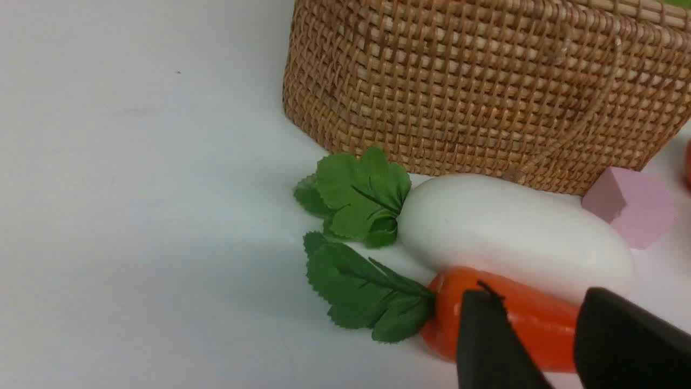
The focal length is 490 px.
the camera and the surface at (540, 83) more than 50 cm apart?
no
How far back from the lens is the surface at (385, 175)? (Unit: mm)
That's 252 mm.
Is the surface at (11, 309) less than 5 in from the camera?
no
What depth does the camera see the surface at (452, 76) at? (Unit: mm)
About 264 mm from the camera.
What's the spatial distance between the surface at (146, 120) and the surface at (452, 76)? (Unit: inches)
They're about 7.2 in apart.
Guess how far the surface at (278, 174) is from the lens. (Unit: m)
It's about 0.291 m away.
